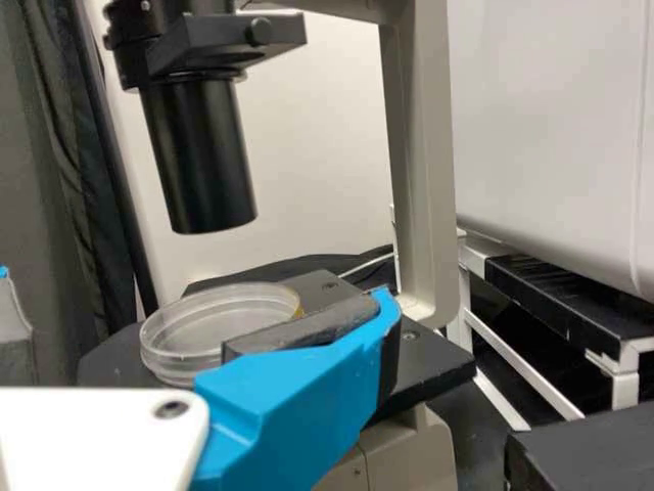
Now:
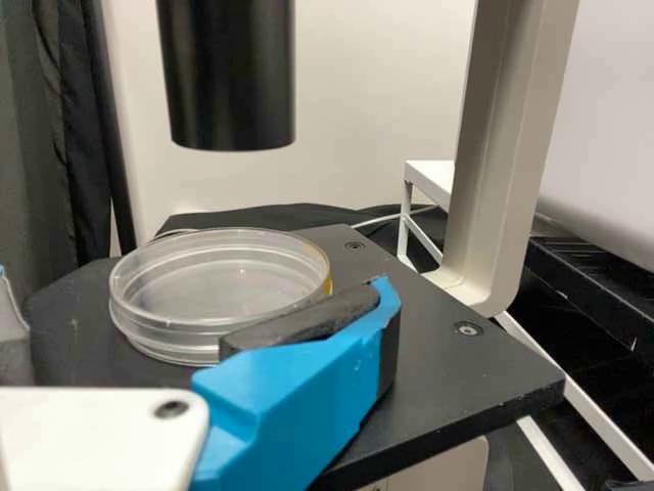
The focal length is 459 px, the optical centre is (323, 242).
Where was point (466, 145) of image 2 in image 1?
[397, 197]
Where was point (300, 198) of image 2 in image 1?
[305, 251]
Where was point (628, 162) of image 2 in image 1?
[538, 188]
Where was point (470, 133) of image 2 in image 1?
[398, 187]
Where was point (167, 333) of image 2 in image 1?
[184, 365]
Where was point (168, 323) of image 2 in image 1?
[182, 357]
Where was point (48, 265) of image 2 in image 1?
[83, 345]
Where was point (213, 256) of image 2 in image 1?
[215, 309]
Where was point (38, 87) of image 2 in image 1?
[62, 188]
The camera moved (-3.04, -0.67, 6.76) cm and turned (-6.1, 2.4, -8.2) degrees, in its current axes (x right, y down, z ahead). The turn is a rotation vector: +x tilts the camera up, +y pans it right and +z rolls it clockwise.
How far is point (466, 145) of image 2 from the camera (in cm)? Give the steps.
Same point in image 1: (397, 197)
Lens distortion: small
Corrected for the turn = (397, 197) rotated by (6.1, -2.4, 8.2) degrees = (388, 157)
Disparity in x = 388 - 466 = -78 px
Pixels from centre = 388 - 323 = 65 px
Depth = (focal length × move right - pixels from centre × move ahead) / disparity = (459 × (-3.04) - 65 × 6.76) / (-78) = (-1395.36 - 439.4) / (-78) = -1834.76 / (-78) = 23.5 cm
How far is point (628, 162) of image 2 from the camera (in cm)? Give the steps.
Same point in image 1: (538, 188)
Lens distortion: small
Corrected for the turn = (538, 188) rotated by (6.1, -2.4, 8.2) degrees = (527, 169)
Disparity in x = 527 - 628 = -101 px
Pixels from centre = 527 - 323 = 204 px
Depth = (focal length × move right - pixels from centre × move ahead) / disparity = (459 × (-3.04) - 204 × 6.76) / (-101) = (-1395.36 - 1379.04) / (-101) = -2774.4 / (-101) = 27.5 cm
